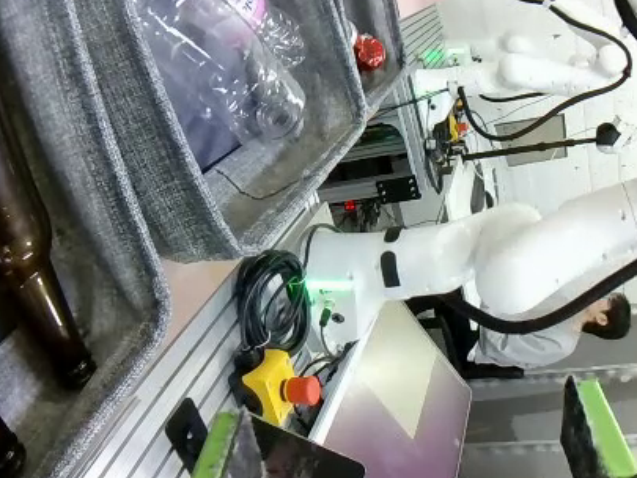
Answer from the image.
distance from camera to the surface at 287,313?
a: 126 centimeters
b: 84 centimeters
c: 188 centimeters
b: 84 centimeters

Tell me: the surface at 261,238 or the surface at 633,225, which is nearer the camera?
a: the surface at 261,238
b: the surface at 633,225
a: the surface at 261,238

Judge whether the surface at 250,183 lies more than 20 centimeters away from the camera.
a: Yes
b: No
a: Yes

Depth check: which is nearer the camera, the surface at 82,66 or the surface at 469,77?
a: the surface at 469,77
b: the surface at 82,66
b: the surface at 82,66

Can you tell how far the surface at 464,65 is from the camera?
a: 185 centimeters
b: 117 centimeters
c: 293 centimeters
a: 185 centimeters

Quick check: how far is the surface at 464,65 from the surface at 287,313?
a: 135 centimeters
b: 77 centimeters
a: 135 centimeters

